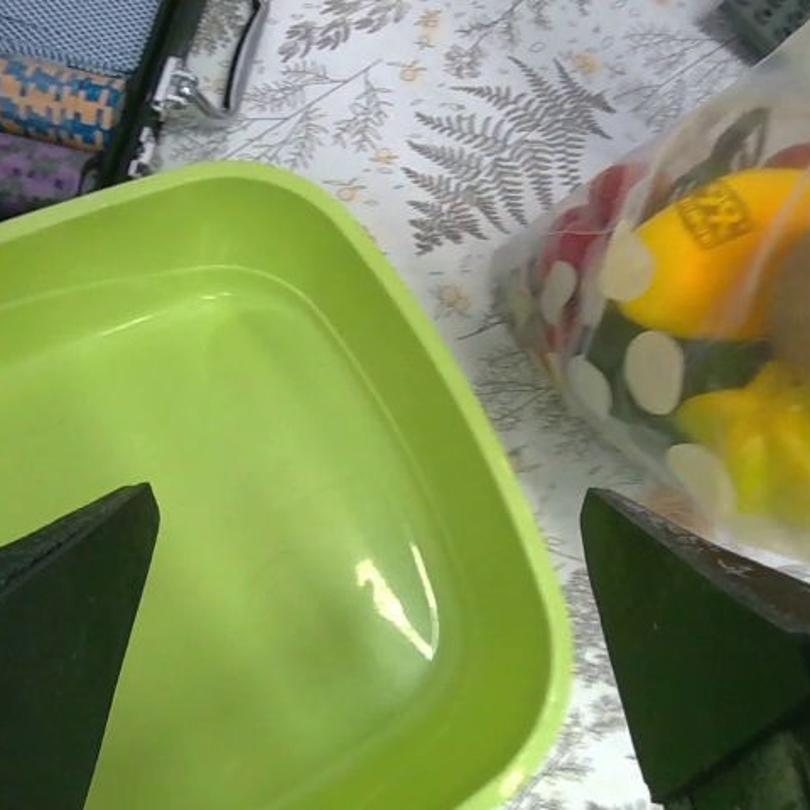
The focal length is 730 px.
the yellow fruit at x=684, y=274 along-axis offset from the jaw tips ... 4 inches
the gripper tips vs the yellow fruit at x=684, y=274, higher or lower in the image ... lower
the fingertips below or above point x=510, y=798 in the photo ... above
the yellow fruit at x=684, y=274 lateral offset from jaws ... right by 4 inches
